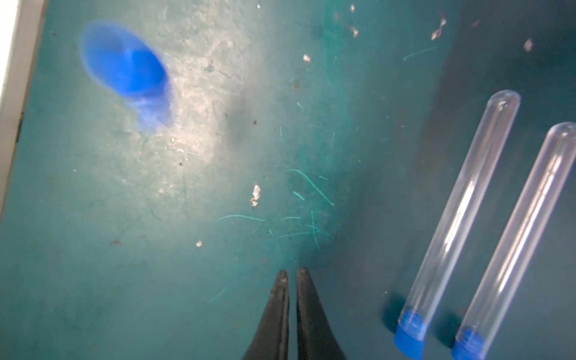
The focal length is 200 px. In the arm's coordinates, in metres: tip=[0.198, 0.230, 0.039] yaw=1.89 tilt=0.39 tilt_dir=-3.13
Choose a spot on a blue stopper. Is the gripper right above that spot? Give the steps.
Blue stopper: pixel (469, 344)
Where the gripper would land: (283, 252)
Gap right in the image ≈ 0.129 m
Gap up in the image ≈ -0.066 m
Image right, in the arm's axes = (cos(yaw), sin(yaw)) = (cos(1.89), sin(1.89)) = (-0.314, 0.949)
Image up, in the arm's axes = (-sin(yaw), cos(yaw)) = (-0.949, -0.314)
Move = gap right × image right + gap up × image up = 0.129 × (-0.314, 0.949) + (-0.066) × (-0.949, -0.314) = (0.022, 0.143) m
New position = tip + move = (0.198, 0.230) + (0.022, 0.143) = (0.220, 0.373) m
Length of the move = √(0.022² + 0.143²) = 0.145 m
Lined up (within 0.02 m)? 0.145 ≥ 0.02, so no
